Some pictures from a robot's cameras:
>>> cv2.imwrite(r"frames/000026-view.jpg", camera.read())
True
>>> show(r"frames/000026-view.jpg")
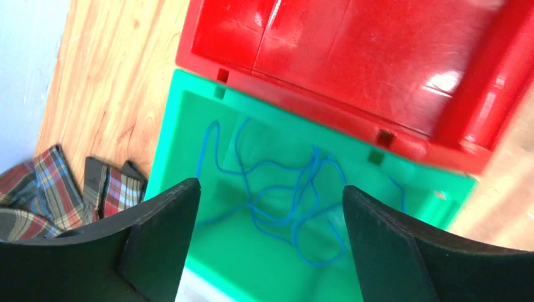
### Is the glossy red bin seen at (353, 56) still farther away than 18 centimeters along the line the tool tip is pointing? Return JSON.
{"value": false}

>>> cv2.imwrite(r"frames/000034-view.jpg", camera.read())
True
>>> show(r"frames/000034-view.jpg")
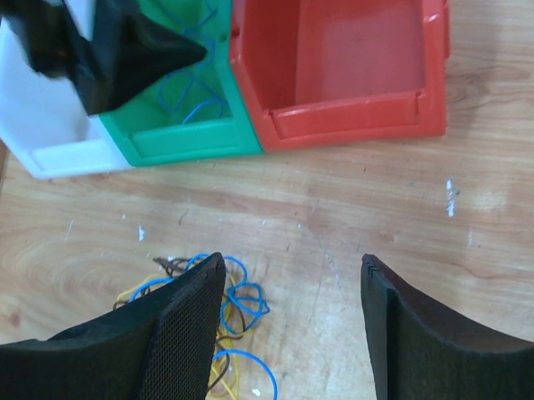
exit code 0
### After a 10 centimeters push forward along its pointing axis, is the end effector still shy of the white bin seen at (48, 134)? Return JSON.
{"value": true}

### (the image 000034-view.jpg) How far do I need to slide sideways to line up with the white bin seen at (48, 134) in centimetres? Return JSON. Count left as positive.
{"left_cm": 24.1}

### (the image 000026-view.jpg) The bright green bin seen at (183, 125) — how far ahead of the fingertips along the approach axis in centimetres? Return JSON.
{"value_cm": 4.1}

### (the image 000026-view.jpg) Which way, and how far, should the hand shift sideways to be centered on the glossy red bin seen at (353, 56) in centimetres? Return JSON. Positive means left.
{"left_cm": -5.7}

